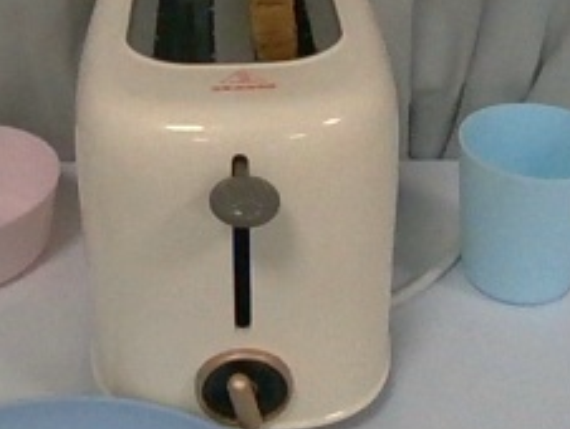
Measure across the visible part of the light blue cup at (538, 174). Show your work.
Physical size ≈ 10.3 cm
Endpoints: (538, 104), (538, 304)
Size in pixels = 304 − 104 = 200 px
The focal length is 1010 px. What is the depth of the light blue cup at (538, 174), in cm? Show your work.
Distance from the camera = focal length × physical size / size in pixels = 1010 × 10.3 / 200 = 52.0 cm
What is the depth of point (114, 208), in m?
0.382
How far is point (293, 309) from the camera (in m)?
0.393
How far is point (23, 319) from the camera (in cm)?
50.8
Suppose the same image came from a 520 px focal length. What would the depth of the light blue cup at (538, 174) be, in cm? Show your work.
Distance from the camera = focal length × physical size / size in pixels = 520 × 10.3 / 200 = 26.8 cm
